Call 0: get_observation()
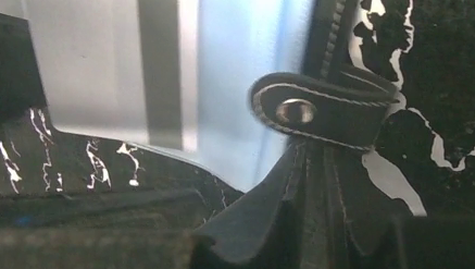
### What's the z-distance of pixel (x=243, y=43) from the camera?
approximately 14.5 centimetres

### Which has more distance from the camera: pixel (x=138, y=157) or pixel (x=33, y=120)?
pixel (x=33, y=120)

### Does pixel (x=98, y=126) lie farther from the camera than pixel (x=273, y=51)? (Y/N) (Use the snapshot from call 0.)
Y

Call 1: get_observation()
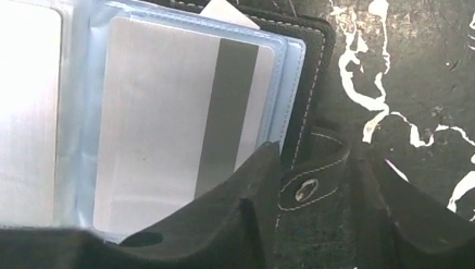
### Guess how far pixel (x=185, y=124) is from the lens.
approximately 17.2 centimetres

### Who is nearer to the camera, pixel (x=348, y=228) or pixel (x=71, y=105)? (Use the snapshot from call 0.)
pixel (x=348, y=228)

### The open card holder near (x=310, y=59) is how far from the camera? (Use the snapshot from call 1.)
approximately 17.0 centimetres

